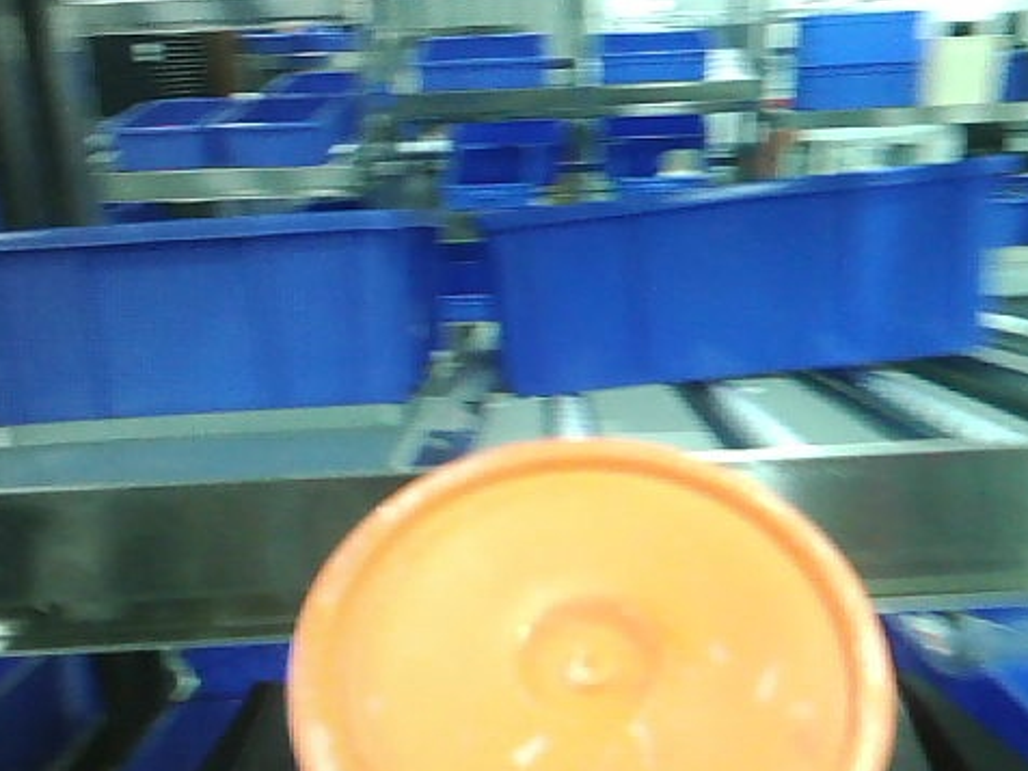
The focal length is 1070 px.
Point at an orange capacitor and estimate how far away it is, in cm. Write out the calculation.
Position in the image: (592, 690)
Opposite edges: (290, 726), (895, 726)
Size in the image = 895 - 290 = 605 px
Physical size ≈ 4.7 cm
Depth = focal length · physical size / size in the image = 1070 · 4.7 / 605 = 8.3 cm
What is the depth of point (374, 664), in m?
0.087
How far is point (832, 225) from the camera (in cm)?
93.3
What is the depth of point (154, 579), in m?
0.642
